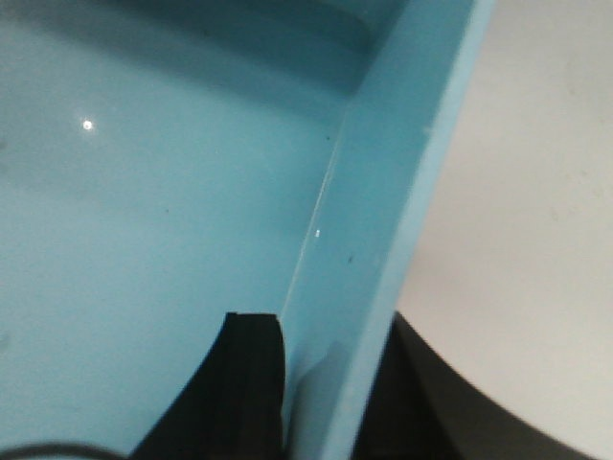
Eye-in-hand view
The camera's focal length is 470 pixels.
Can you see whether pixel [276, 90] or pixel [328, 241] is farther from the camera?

pixel [276, 90]

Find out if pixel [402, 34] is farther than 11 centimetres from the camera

Yep.

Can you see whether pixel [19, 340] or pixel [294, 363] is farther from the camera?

pixel [19, 340]

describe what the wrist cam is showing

Two dark gripper fingers are on either side of the wall of a light blue container, with a pale surface to the right.

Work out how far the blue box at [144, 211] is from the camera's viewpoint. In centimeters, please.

18.1

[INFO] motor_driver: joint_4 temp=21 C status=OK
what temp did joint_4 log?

21 C

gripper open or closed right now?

Closed on a thin wall

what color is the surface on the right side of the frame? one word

White

